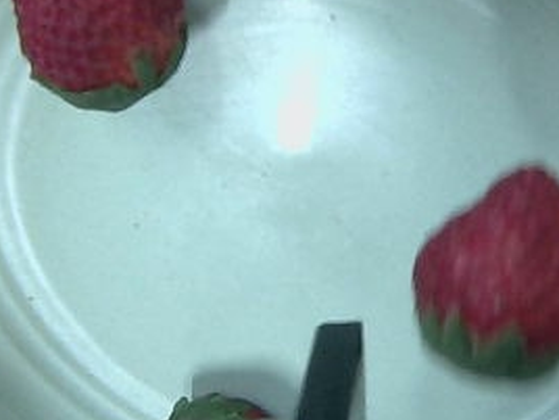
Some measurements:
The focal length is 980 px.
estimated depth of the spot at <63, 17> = 17.3 centimeters
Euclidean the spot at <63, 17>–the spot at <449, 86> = 7.1 centimeters
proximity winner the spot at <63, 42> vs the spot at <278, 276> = the spot at <63, 42>
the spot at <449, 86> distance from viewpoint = 18.7 centimeters
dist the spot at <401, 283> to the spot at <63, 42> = 9.0 centimeters
